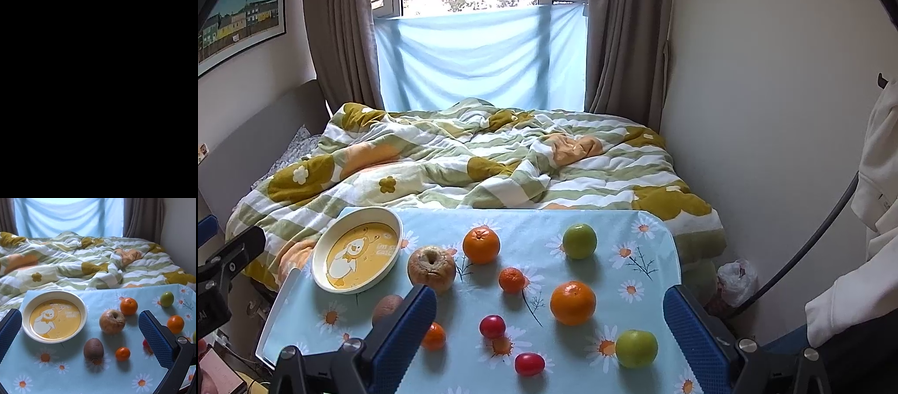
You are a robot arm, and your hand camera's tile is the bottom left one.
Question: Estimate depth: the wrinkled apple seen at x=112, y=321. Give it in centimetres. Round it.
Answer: That's 35 cm.

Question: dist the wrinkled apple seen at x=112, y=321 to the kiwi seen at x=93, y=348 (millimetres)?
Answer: About 83 mm, straight-line.

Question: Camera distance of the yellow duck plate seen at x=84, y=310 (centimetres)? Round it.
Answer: Roughly 41 cm from the viewpoint.

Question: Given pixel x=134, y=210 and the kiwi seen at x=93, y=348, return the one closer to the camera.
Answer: Should be the kiwi seen at x=93, y=348.

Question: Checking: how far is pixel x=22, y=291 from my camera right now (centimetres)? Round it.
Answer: That's 75 cm.

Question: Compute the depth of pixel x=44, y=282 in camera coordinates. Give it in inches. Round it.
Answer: The camera is 32 in from pixel x=44, y=282.

